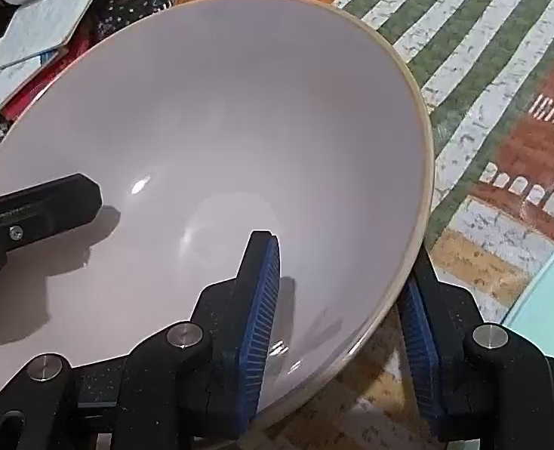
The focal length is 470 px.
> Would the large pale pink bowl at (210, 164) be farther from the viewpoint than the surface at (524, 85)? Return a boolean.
True
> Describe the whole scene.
A large, pale pinkish bowl with a tan rim is tilted between the black and blue jaws of a gripper, and another black piece reaches in from the left. Beneath it is a patterned cloth with green, white, orange and rust-coloured areas. Part of a pale aqua object shows at the right edge, and some light blue and red items are in the upper left corner.
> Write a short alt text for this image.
A black gripper with blue pads holds the rim of a large pale bowl over a patterned cloth.
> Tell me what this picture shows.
It shows a close view of a gripper with its jaws on either side of the edge of a big, light-coloured bowl, above a colourful patterned cloth.
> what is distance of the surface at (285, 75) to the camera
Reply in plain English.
Looking through the camera, the surface at (285, 75) is about 0.160 m away.
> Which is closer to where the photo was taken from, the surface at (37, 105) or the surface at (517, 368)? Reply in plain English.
Between the surface at (37, 105) and the surface at (517, 368), the lens is nearest to the surface at (517, 368).
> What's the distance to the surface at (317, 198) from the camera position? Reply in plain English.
The z-distance from the camera to the surface at (317, 198) is 0.155 m.
